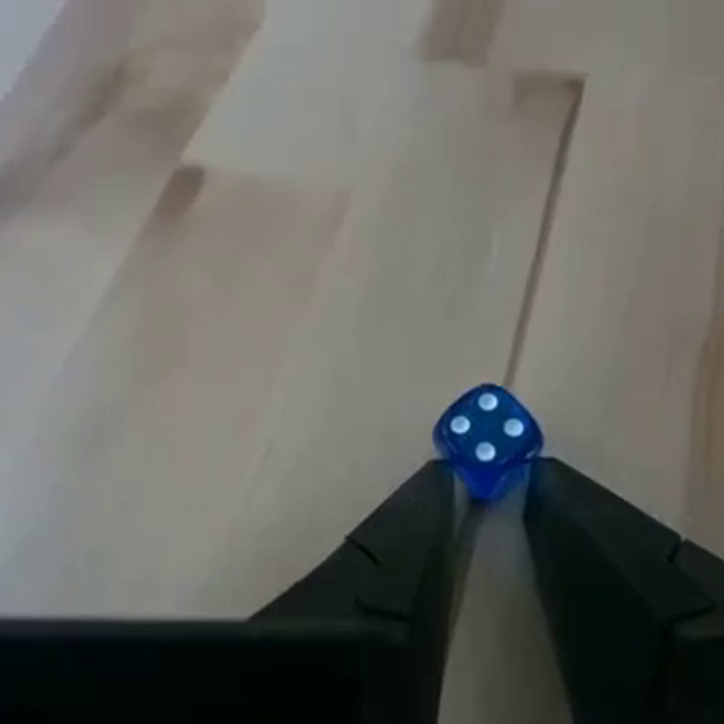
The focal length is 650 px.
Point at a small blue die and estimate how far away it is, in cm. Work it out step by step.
Pixel: (489, 441)
Endpoints: (457, 398), (520, 482)
Size in the image = √((520 - 457)² + (482 - 398)²) = 105 px
Actual size ≈ 1.7 cm
Depth = focal length · actual size / size in the image = 650 · 1.7 / 105 = 10.5 cm
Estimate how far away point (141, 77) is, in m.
0.157
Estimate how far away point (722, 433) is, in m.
0.109
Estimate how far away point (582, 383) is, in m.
0.114
